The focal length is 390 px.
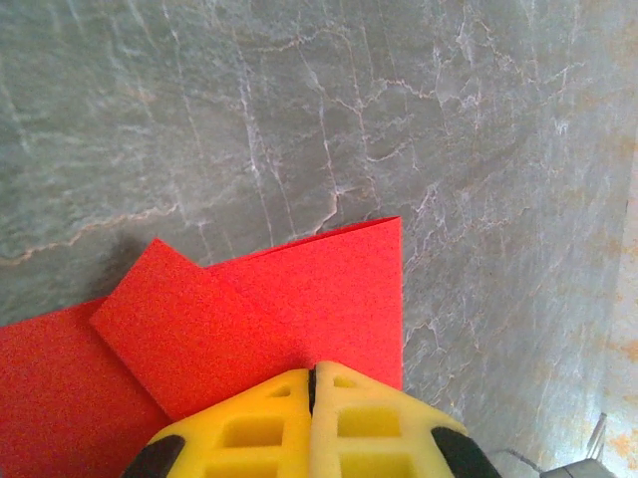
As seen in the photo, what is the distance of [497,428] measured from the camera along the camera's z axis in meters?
0.210

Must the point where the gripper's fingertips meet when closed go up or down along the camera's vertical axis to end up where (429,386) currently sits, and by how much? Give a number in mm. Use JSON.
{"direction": "down", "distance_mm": 20}

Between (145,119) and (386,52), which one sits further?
(386,52)

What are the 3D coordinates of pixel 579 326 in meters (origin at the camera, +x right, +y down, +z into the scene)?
(0.238, 0.077, 0.348)

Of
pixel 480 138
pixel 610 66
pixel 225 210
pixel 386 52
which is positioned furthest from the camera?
pixel 610 66

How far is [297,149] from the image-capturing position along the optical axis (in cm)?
8.6

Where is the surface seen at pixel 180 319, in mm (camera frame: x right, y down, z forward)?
(-23, 14, 67)

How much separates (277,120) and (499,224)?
13.5cm

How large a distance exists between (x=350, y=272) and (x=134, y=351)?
2.09 inches

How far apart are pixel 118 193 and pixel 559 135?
0.840 ft

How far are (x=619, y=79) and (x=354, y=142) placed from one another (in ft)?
1.282

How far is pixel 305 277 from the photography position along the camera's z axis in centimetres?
8.8

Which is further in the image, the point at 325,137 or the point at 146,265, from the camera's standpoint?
the point at 325,137

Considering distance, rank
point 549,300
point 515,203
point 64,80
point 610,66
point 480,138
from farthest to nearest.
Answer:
point 610,66 > point 549,300 > point 515,203 > point 480,138 > point 64,80

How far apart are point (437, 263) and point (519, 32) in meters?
0.116

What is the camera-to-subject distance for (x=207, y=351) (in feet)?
0.234

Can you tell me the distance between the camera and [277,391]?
0.254ft

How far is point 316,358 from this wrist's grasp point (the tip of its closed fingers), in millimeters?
6

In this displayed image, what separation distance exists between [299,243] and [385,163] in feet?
0.125

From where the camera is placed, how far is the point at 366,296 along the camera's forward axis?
0.104 metres

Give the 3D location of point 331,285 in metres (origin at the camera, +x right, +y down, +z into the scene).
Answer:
(0.004, 0.011, 0.094)

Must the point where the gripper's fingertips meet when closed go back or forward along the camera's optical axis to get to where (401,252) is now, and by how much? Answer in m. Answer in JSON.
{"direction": "forward", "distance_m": 0.027}

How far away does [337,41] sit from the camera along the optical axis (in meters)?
0.091

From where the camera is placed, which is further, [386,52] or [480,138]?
[480,138]

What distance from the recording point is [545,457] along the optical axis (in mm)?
307

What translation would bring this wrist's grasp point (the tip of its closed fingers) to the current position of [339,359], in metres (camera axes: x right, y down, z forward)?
(0.005, -0.004, 0.006)

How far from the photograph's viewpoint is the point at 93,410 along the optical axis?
0.060 meters
